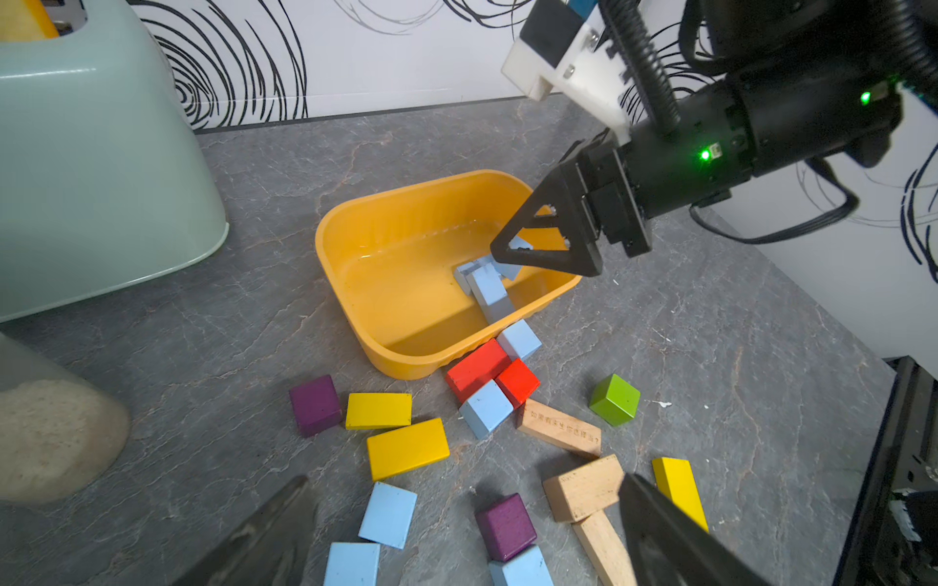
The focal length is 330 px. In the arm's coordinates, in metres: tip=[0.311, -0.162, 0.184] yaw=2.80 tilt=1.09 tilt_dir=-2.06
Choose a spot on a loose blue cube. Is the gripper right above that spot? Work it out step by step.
Loose blue cube: pixel (389, 515)
Where the gripper would land: (406, 513)
Offset right in the picture ≈ -0.011 m
Offset up in the picture ≈ -0.002 m
Picture right, in the arm's axes = (cos(yaw), sin(yaw)) = (cos(2.80), sin(2.80)) = (-0.942, 0.335)
Picture up, in the arm's axes = (-sin(yaw), cos(yaw)) = (-0.335, -0.942)
Move = offset right · picture right + offset up · picture up = -0.011 · (-0.942, 0.335) + (-0.002) · (-0.335, -0.942) = (0.011, -0.002) m
Goal = tip + move = (0.311, -0.162) + (0.011, -0.002) = (0.322, -0.164) m
Distance to move = √(0.011² + (-0.002)²) = 0.011 m
Lined up (within 0.02 m)? 0.011 < 0.02, so yes
